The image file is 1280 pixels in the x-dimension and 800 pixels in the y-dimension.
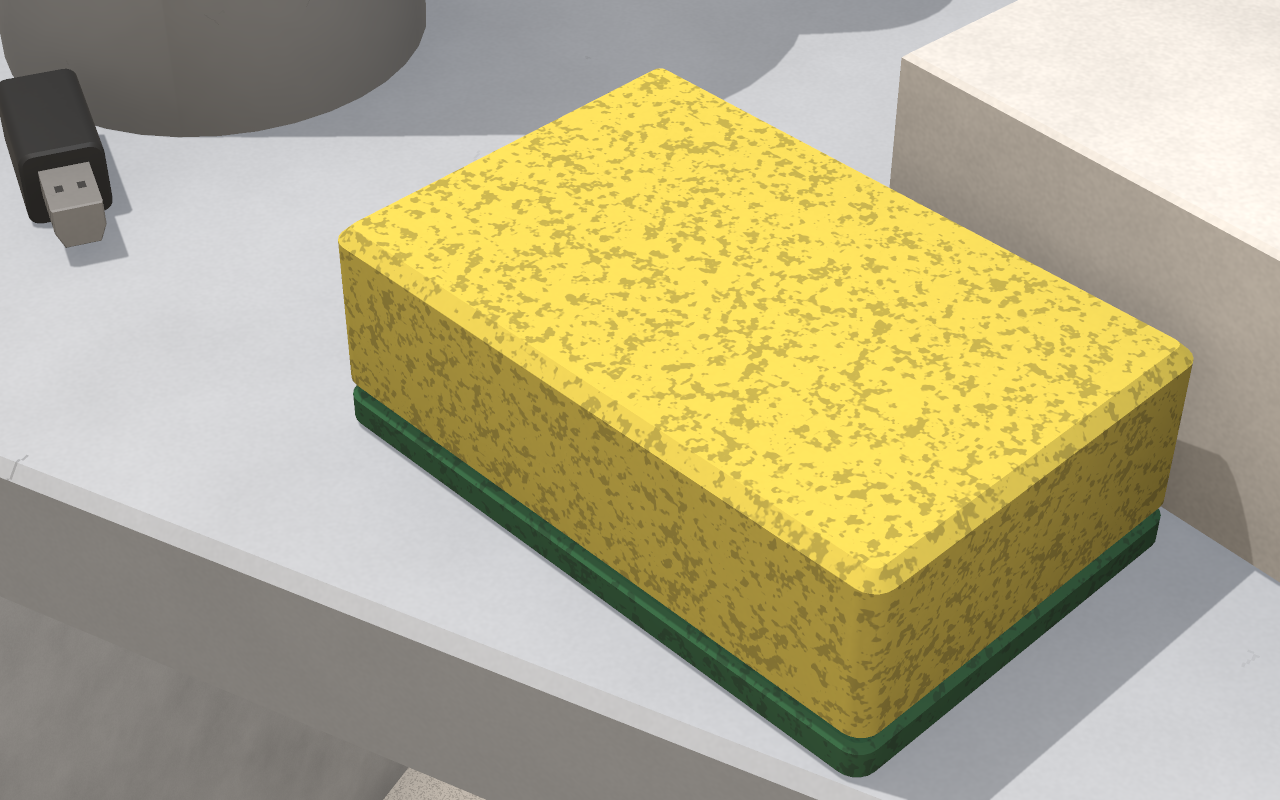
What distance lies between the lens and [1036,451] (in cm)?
26.2

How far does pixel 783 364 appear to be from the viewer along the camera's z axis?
274 mm

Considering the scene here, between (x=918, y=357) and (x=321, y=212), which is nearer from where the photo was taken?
(x=918, y=357)

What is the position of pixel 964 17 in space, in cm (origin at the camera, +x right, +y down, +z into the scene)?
(6.0, -7.0, 40.8)

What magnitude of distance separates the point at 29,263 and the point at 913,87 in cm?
14.1

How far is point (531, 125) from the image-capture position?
1.242 feet

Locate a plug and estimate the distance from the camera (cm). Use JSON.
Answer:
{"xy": [56, 154], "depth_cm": 34.8}

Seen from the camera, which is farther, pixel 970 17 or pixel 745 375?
pixel 970 17

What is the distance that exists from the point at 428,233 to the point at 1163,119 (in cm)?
9.8

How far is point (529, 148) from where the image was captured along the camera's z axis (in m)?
0.312

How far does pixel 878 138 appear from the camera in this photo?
1.233 ft

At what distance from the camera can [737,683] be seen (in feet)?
0.898

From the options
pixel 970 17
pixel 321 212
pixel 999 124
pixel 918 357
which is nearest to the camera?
pixel 918 357

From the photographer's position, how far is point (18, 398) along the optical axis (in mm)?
321

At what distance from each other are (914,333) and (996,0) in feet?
0.498

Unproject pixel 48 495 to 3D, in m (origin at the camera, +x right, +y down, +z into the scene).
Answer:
(-0.082, 0.013, 0.308)

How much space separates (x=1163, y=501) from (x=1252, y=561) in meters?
0.015

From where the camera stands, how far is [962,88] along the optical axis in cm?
29.9
